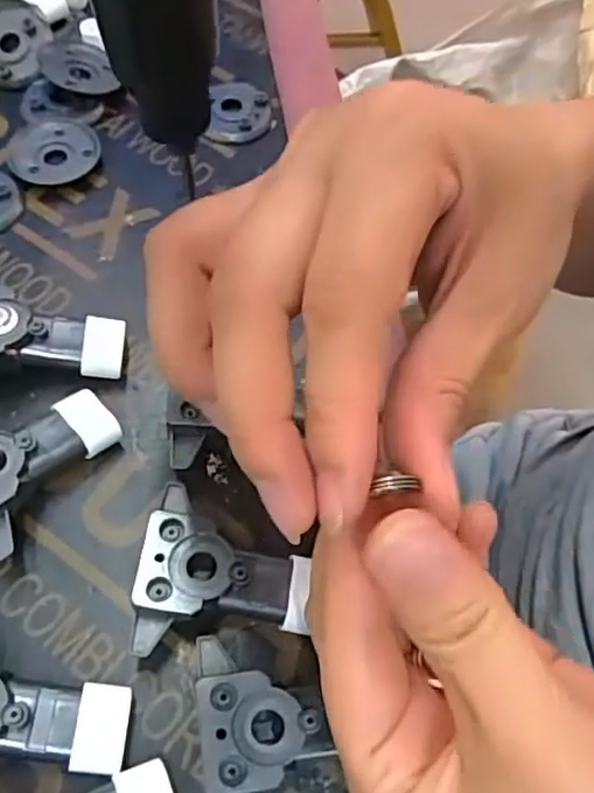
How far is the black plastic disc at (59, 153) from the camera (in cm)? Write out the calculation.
Endpoints: (8, 153), (101, 153)
Actual size ≈ 4.5 cm
Size in the image = 101 - 8 = 93 px
Focal length ≈ 700 px
Distance from the camera = focal length × actual size / size in the image = 700 × 4.5 / 93 = 33.9 cm
